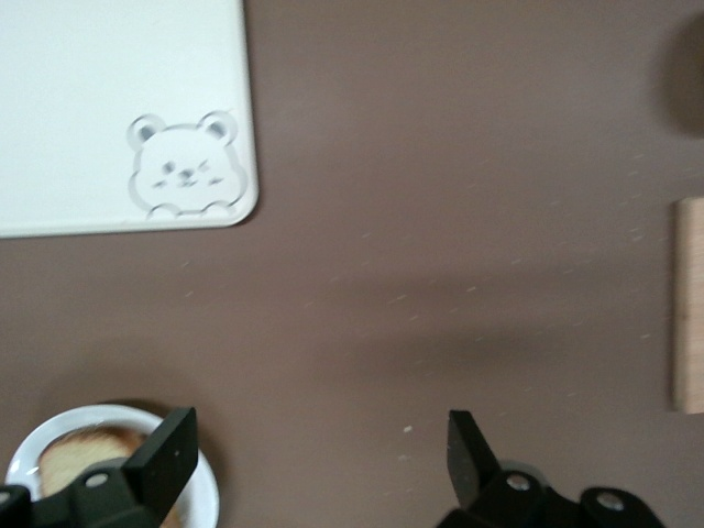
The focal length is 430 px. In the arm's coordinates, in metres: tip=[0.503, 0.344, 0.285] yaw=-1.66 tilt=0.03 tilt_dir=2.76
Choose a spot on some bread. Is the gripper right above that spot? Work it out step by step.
Bread: pixel (87, 449)
Going straight down, the gripper lands at: (344, 282)
Offset right in the picture ≈ -0.257 m
Offset up in the picture ≈ -0.157 m
Picture right, in the arm's axes = (cos(yaw), sin(yaw)) = (cos(-1.66), sin(-1.66)) = (-0.089, -0.996)
Picture up, in the arm's axes = (-sin(yaw), cos(yaw)) = (0.996, -0.089)
Move = offset right × picture right + offset up × picture up = -0.257 × (-0.089, -0.996) + (-0.157) × (0.996, -0.089) = (-0.133, 0.270) m
New position = tip + move = (0.503, 0.344) + (-0.133, 0.270) = (0.370, 0.614) m
Distance to move = √((-0.133)² + 0.270²) = 0.301 m
Lined up (within 0.02 m)? 0.301 ≥ 0.02, so no
